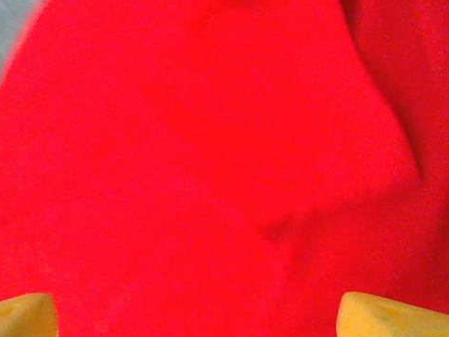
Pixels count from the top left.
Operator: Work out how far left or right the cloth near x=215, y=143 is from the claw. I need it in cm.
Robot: right by 1.2
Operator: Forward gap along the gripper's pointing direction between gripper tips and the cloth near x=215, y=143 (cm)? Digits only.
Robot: 14.3
